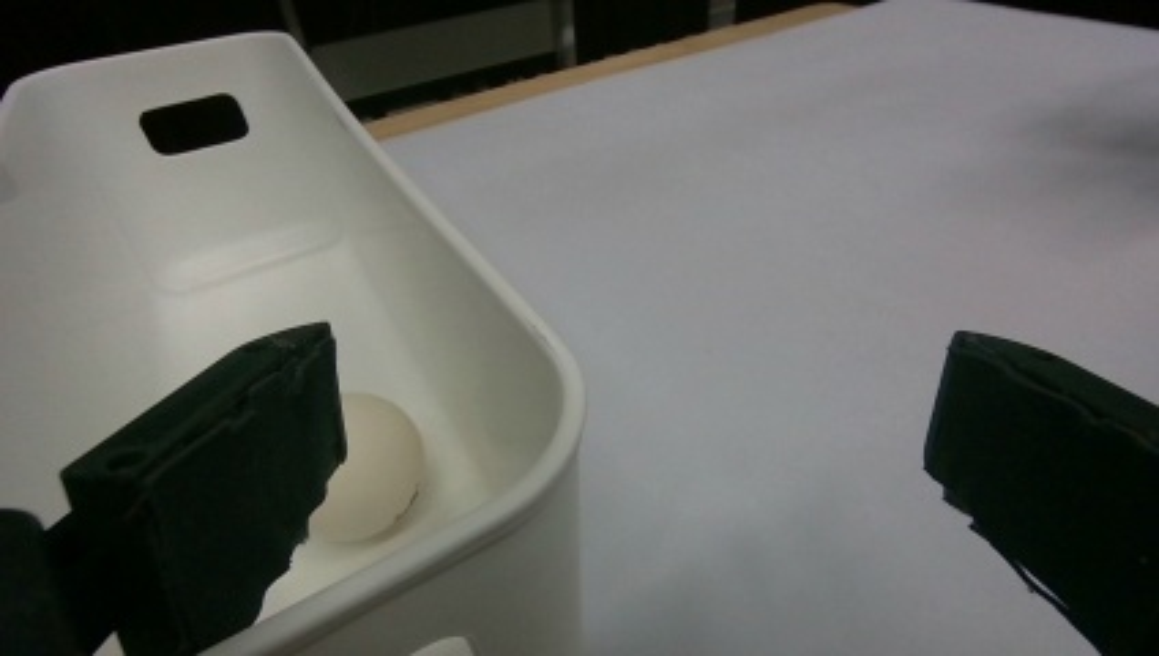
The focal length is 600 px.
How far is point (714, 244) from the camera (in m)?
0.281
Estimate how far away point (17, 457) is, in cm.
12.2
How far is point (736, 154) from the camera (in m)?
0.351
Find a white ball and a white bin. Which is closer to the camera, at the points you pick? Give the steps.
White ball: pixel (373, 490), depth ≈ 17.3 cm
White bin: pixel (179, 252), depth ≈ 27.6 cm
Depths: 17.3 < 27.6
Answer: white ball
